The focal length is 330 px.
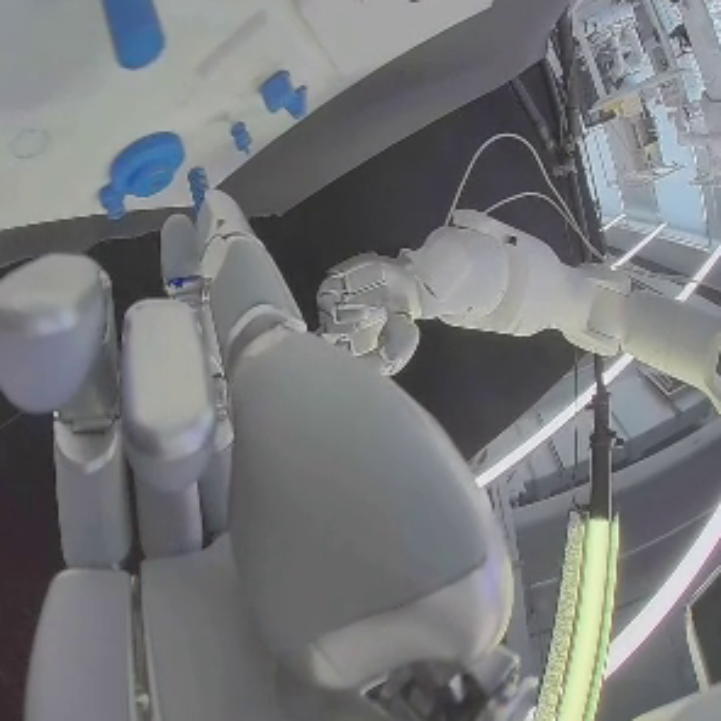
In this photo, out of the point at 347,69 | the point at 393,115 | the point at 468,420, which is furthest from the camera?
the point at 468,420

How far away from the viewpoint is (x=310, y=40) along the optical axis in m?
0.180

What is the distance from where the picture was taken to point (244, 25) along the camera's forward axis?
13.7 centimetres

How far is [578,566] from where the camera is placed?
1.650 feet

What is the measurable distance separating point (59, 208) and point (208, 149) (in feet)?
0.466

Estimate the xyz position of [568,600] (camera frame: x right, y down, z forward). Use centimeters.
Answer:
(37.4, 33.8, 47.3)

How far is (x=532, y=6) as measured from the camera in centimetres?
26.1

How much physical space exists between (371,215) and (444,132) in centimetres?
23.6

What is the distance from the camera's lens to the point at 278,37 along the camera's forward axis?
162 mm

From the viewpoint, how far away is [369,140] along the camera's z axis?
540 millimetres

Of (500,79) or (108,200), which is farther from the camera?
(500,79)

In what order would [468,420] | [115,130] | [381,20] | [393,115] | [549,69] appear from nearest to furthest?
1. [115,130]
2. [381,20]
3. [393,115]
4. [549,69]
5. [468,420]

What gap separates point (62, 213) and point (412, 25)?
12.60 inches

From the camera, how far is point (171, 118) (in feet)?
0.590

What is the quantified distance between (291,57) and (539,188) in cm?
69.0

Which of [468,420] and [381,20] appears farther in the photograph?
[468,420]

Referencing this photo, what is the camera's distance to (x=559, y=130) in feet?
2.022

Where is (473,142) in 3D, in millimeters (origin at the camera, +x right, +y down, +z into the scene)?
(270, -387, 667)

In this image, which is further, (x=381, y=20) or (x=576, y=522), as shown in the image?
(x=576, y=522)

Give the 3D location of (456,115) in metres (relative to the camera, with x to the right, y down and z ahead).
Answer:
(0.229, -0.429, 0.645)

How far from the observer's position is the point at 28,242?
18.4 centimetres

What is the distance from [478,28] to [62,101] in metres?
0.380

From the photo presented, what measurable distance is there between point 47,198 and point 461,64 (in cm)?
47.9
